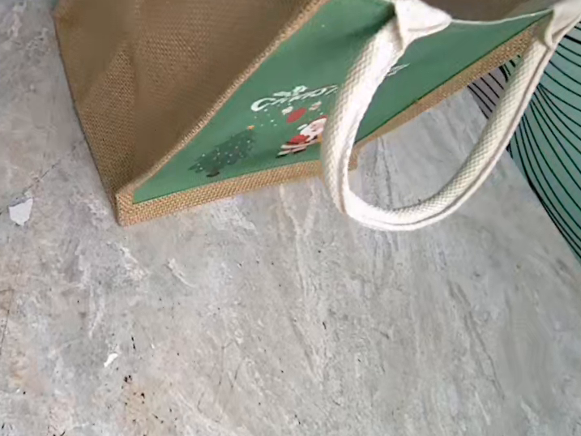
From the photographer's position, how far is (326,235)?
1.636ft

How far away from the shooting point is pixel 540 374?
58.4 cm

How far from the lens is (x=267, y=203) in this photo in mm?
474

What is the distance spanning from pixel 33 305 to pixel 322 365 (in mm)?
224

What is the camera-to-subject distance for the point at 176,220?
41.7 centimetres

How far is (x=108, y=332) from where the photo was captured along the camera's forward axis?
0.356 m

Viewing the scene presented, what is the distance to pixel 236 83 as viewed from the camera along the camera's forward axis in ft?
0.897

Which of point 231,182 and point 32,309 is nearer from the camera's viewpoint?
point 32,309

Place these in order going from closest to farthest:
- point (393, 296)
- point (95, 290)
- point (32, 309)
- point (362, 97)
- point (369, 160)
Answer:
point (362, 97) → point (32, 309) → point (95, 290) → point (393, 296) → point (369, 160)

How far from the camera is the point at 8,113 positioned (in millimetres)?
363

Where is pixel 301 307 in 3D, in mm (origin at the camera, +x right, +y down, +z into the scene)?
(4, 66, 455)

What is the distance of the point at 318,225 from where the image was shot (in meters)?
0.497

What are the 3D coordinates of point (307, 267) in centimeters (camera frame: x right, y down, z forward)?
(0.9, 3.8, 47.4)

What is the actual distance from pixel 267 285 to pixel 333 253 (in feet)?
0.256

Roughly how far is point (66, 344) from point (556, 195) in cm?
63.2

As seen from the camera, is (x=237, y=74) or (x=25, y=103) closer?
(x=237, y=74)

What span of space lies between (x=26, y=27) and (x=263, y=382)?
0.317 meters

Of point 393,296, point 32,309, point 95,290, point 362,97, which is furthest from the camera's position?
point 393,296

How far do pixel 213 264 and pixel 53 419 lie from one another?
0.511ft

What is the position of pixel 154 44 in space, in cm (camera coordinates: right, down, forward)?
(-8.2, -9.7, 31.3)

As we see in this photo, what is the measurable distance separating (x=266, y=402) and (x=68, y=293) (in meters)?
0.159

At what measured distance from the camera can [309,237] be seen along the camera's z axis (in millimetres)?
487

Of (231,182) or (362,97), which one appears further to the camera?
(231,182)
